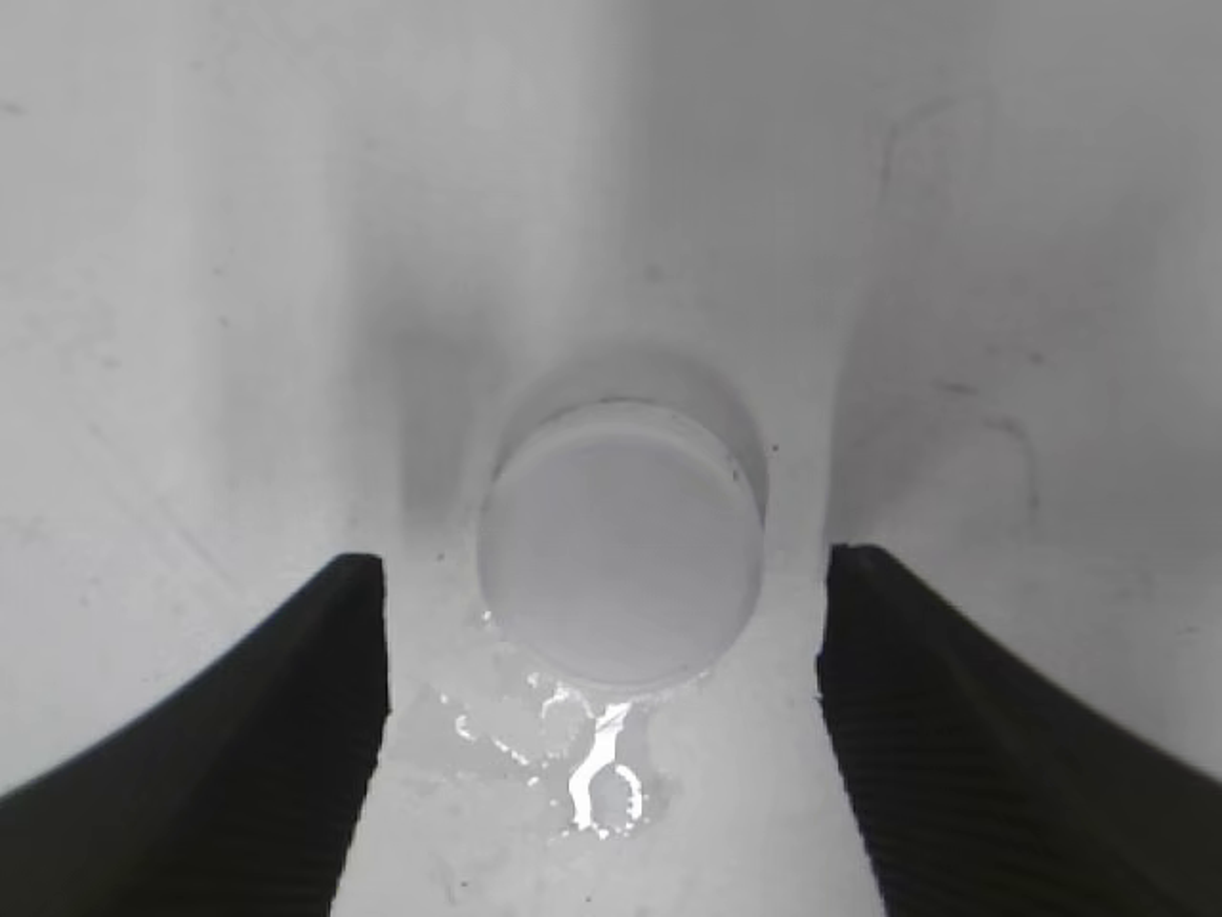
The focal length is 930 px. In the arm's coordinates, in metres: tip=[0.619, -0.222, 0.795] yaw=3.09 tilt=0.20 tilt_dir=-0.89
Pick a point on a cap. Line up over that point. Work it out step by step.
Cap: at (617, 553)
Going straight down, the gripper lands at: (613, 590)
Gap right in the image ≈ 0.000 m
Gap up in the image ≈ 0.006 m
Image right, in the arm's axes = (cos(yaw), sin(yaw)) = (cos(3.09), sin(3.09)) = (-0.999, 0.052)
Image up, in the arm's axes = (-sin(yaw), cos(yaw)) = (-0.052, -0.999)
Move = gap right × image right + gap up × image up = 0.000 × (-0.999, 0.052) + 0.006 × (-0.052, -0.999) = (0.000, -0.006) m
New position = tip + move = (0.619, -0.222) + (0.000, -0.006) = (0.619, -0.228) m
Length of the move = √(0.000² + (-0.006)²) = 0.006 m
Lined up already (within 0.02 m)? 0.006 < 0.02, so yes
